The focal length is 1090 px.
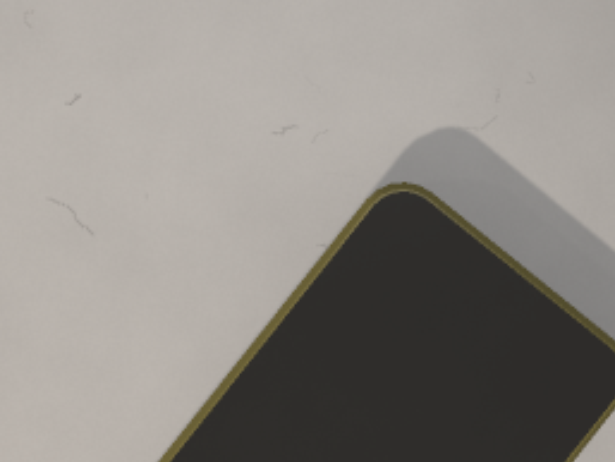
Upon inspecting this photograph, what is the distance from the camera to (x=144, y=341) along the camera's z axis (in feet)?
0.813

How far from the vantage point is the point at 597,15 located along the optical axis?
0.794 feet

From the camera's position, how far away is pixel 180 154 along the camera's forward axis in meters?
0.247

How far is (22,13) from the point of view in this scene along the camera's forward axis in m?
0.249

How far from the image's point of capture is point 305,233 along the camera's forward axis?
246 mm
